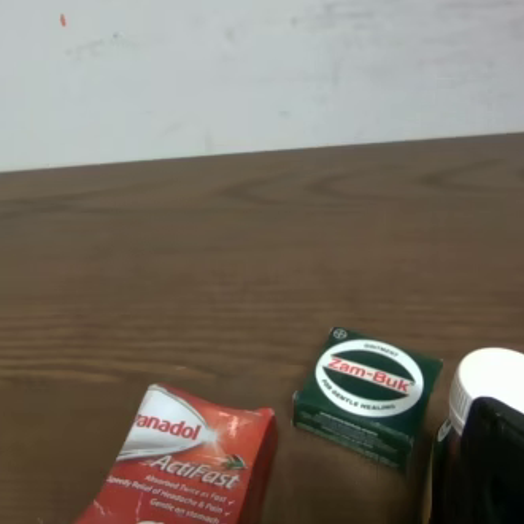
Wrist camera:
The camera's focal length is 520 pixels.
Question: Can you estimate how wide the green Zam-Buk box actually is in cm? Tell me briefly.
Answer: The green Zam-Buk box is roughly 6.0 cm across.

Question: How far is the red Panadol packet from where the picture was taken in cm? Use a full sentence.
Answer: In camera coordinates, the red Panadol packet has a depth of 22.9 cm.

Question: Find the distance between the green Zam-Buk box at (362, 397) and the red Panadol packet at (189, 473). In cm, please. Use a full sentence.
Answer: The direct distance between the green Zam-Buk box at (362, 397) and the red Panadol packet at (189, 473) works out to 9.9 cm.

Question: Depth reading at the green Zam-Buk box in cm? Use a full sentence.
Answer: In this image, the depth of the green Zam-Buk box is roughly 26.6 cm.

